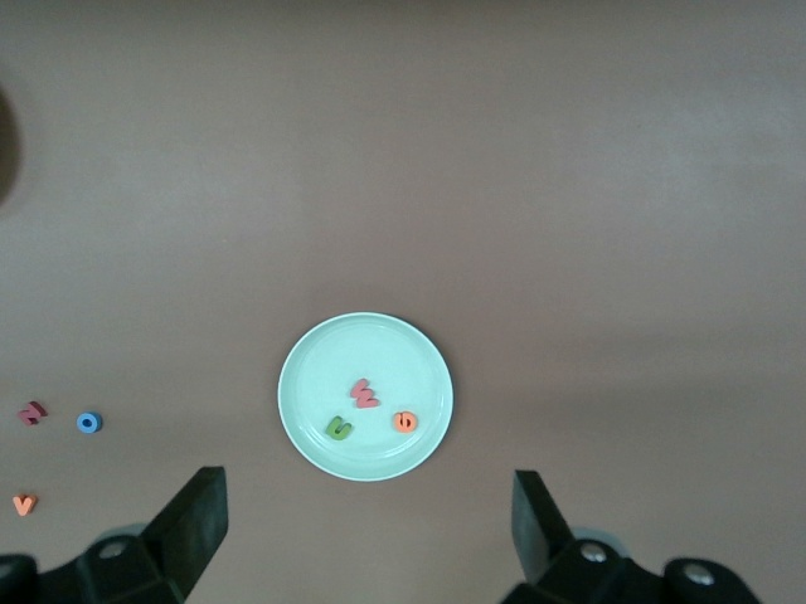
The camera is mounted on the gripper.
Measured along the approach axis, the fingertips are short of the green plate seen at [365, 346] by 0.398m.
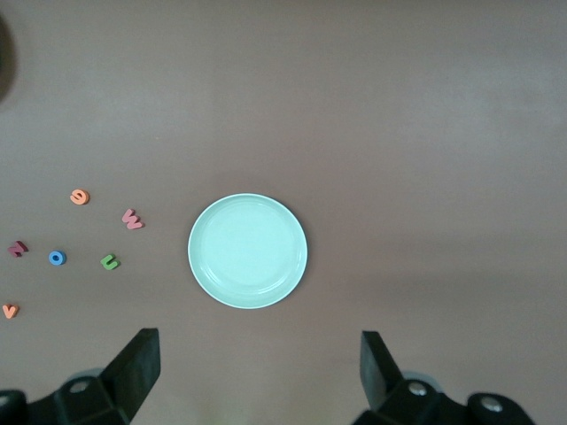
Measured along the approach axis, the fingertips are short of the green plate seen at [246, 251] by 0.424m.
